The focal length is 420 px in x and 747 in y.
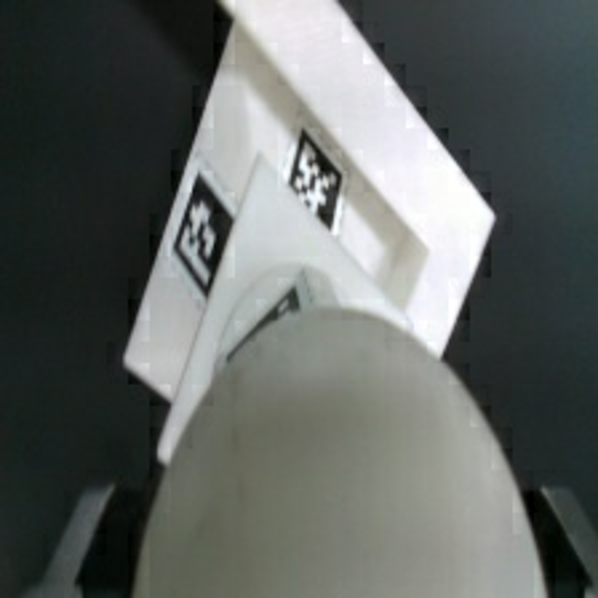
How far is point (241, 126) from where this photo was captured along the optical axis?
0.156m

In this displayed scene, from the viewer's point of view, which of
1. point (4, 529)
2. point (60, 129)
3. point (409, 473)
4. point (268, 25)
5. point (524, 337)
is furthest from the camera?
point (524, 337)

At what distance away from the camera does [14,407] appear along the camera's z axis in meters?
0.174

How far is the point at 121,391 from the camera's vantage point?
180 millimetres

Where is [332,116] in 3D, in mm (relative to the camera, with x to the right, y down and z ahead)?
(10, -35, 146)

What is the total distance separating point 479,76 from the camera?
185 millimetres

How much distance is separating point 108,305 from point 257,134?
2.93 inches

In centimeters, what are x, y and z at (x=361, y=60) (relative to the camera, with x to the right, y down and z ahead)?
(2.0, -4.5, 14.4)

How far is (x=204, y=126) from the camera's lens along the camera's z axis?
0.158m

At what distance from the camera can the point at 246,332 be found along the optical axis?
0.115 metres

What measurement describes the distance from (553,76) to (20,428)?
247 mm

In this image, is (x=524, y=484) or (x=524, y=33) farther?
(x=524, y=484)

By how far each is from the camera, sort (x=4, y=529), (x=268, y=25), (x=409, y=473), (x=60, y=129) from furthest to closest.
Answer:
(x=4, y=529) > (x=60, y=129) > (x=268, y=25) > (x=409, y=473)

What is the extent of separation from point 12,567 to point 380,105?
0.626 ft

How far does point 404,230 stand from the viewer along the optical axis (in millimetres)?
179

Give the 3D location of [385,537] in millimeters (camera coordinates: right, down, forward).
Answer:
(11, 19, 58)

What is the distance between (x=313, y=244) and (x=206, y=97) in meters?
0.073

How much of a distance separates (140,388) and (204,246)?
52mm

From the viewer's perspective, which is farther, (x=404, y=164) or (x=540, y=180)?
(x=540, y=180)

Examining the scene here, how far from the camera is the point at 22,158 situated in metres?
0.159

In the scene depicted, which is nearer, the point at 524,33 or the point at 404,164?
the point at 404,164

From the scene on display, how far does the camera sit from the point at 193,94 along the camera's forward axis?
0.165 metres

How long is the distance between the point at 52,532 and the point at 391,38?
18.9 centimetres
